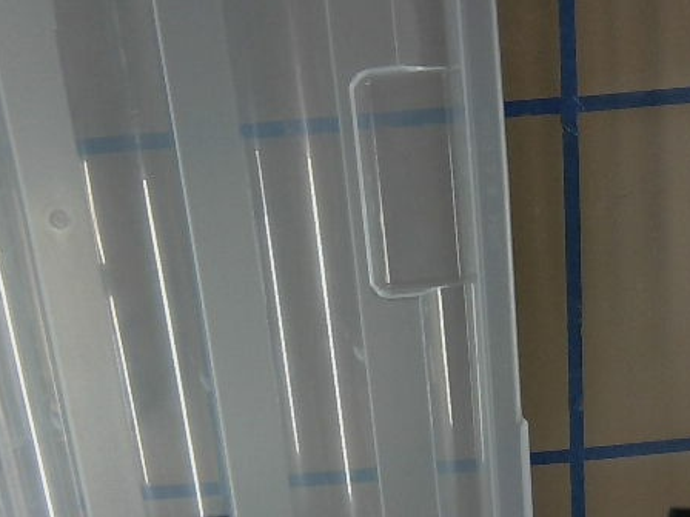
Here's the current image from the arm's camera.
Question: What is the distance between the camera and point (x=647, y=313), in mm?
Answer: 465 millimeters.

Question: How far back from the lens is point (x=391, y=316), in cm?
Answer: 45 centimeters.

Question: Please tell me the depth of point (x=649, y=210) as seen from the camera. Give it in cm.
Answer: 45 centimeters.

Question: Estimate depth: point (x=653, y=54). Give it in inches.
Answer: 17 inches.

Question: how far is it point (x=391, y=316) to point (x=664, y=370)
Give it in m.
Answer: 0.19 meters.

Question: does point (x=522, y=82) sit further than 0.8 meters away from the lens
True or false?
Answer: False.

